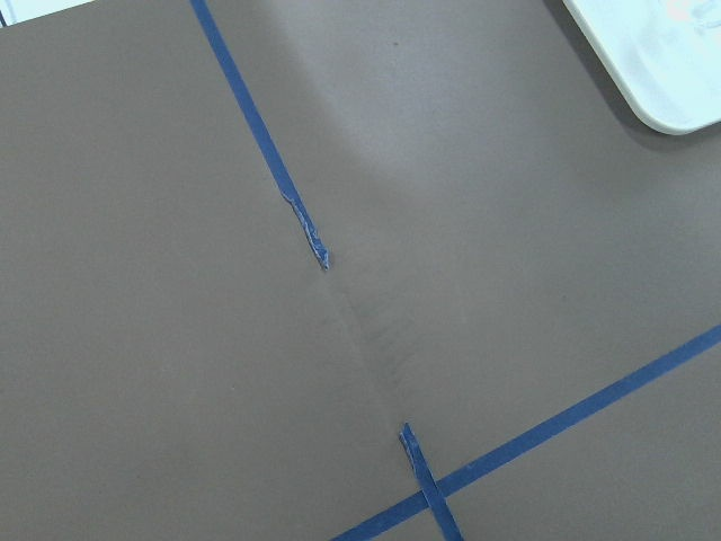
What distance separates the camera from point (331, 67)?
374 millimetres

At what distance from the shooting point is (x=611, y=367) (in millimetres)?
329

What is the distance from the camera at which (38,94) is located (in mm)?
347

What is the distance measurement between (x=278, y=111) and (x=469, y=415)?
235mm

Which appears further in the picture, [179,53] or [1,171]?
[179,53]

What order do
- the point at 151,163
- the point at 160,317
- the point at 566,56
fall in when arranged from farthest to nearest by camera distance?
the point at 566,56 > the point at 151,163 > the point at 160,317

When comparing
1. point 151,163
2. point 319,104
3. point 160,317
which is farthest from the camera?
point 319,104

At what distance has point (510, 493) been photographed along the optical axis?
302mm

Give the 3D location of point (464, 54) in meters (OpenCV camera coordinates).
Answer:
(0.077, -0.162, 0.389)

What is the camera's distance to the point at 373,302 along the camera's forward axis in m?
0.328

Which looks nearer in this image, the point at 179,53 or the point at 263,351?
the point at 263,351

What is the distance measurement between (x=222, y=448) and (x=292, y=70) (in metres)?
0.255

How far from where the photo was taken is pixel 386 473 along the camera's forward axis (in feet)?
0.983

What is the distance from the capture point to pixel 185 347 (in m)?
0.309

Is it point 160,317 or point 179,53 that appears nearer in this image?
point 160,317

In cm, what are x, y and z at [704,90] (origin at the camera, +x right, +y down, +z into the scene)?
(25.9, -13.8, 39.4)

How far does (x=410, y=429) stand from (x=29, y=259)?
0.820ft

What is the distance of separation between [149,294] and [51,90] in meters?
0.160

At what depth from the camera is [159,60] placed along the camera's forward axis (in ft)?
1.192

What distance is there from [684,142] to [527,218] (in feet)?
0.465

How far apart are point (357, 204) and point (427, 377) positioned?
0.120m

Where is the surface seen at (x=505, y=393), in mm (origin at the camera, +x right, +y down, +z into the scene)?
(88, 73, 319)

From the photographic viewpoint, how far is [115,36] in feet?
1.199
